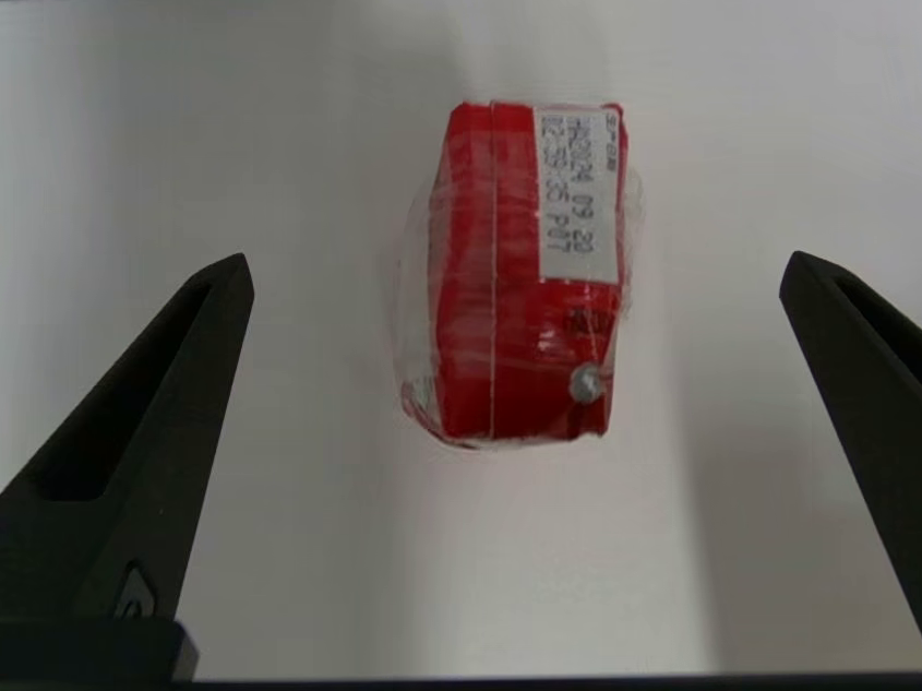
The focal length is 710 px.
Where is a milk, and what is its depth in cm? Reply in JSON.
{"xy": [517, 271], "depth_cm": 9.2}
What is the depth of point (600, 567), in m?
0.18
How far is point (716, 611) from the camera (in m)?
0.18
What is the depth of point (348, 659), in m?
0.17
